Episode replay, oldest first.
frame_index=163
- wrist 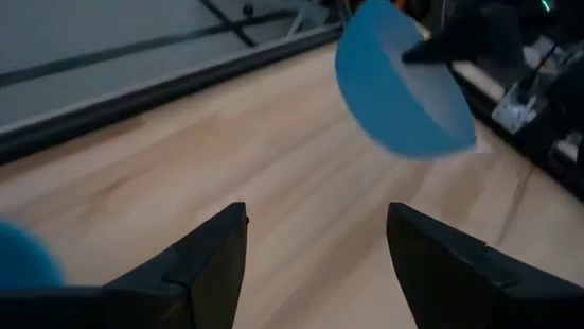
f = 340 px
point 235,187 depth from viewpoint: 35.9 centimetres
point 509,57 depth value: 28.5 centimetres
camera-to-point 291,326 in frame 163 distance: 29.4 centimetres
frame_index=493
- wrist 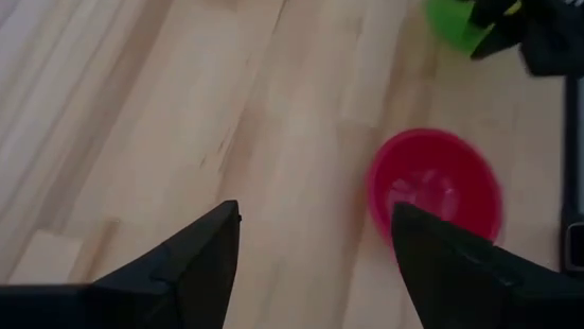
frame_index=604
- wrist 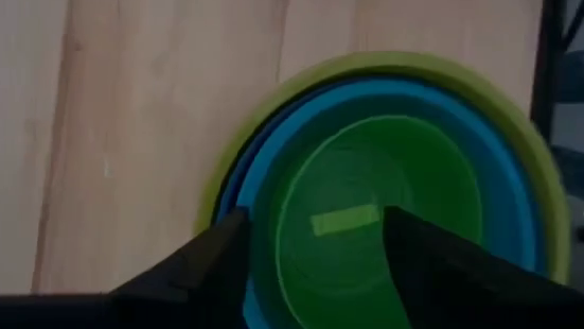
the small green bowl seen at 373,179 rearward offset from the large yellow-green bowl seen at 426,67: 4.3 centimetres
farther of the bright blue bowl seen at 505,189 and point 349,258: point 349,258
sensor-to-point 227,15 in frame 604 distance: 22.9 centimetres
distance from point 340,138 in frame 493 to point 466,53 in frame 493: 18.9 centimetres
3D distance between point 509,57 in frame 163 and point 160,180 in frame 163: 33.3 centimetres
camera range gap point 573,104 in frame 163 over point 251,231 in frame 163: 17.1 centimetres
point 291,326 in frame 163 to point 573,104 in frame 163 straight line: 52.4 centimetres
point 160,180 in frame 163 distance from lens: 33.6 centimetres
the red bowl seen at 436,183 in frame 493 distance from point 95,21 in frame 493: 37.8 centimetres
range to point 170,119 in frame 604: 22.6 centimetres
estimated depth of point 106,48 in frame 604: 21.8 centimetres
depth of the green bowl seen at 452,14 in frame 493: 35.5 centimetres
